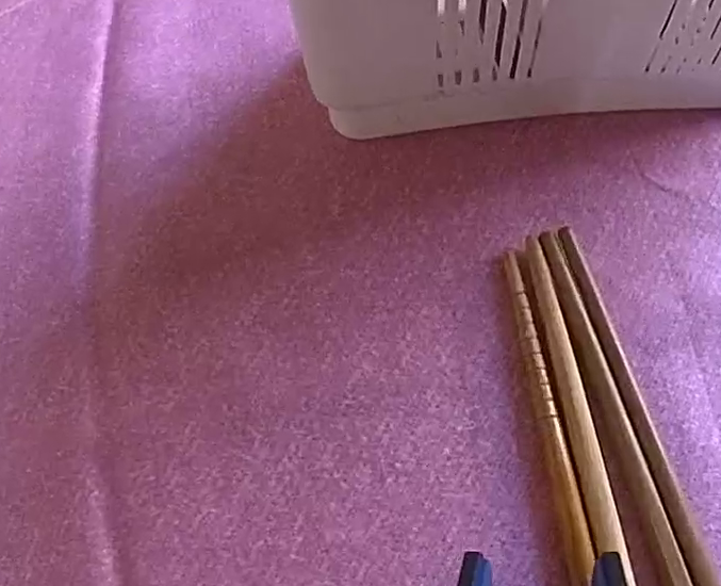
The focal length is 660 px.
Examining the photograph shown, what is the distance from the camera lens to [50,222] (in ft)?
0.608

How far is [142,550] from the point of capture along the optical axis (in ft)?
0.476

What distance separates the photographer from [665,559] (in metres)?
0.125

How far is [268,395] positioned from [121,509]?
4.8 cm

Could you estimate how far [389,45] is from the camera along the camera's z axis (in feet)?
0.464

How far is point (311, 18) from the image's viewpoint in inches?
5.25

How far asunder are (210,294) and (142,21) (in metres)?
0.117

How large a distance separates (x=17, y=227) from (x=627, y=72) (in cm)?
18.2

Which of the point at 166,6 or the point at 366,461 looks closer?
the point at 366,461

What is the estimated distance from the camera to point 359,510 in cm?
14.2

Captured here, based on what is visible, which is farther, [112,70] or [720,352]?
[112,70]

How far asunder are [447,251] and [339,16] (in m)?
0.065

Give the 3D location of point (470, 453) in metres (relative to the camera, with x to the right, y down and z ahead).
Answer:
(0.024, 0.036, 0.144)

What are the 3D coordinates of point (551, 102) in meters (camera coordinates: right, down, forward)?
(0.048, -0.053, 0.167)

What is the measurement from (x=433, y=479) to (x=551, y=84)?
0.338 feet

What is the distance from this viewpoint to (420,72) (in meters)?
0.152

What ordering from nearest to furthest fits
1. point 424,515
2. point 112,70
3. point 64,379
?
point 424,515 < point 64,379 < point 112,70

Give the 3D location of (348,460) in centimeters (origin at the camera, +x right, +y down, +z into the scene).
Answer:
(-0.3, 3.8, 14.7)

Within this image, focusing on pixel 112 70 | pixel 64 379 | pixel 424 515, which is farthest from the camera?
pixel 112 70

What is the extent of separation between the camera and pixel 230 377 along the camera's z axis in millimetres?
158

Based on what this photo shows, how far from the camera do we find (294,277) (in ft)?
0.546
